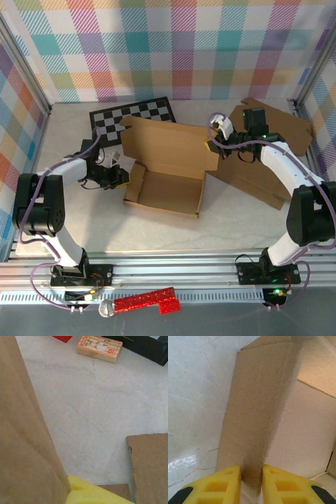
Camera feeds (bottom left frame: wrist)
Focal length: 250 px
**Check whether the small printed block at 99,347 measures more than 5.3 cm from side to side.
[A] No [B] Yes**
A

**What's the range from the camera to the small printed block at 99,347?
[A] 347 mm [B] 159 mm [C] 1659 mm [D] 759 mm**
A

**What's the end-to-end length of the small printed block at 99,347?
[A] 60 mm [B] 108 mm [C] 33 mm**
A

